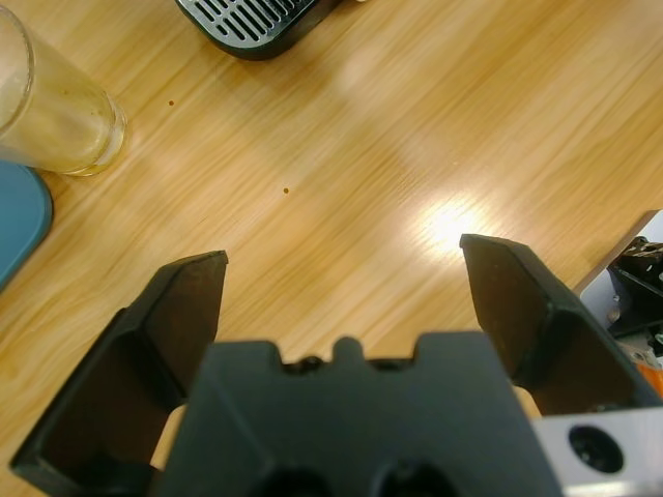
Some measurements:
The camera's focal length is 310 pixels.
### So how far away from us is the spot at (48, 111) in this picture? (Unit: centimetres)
Looks like 14.6 centimetres.

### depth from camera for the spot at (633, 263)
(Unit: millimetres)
About 229 millimetres from the camera.

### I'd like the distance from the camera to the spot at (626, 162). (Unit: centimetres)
I'd estimate 24.5 centimetres.

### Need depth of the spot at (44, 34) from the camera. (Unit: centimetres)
Its depth is about 20.2 centimetres.

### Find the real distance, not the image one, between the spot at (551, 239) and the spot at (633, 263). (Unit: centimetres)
approx 5.9 centimetres

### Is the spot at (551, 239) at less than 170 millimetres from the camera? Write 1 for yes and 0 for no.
0

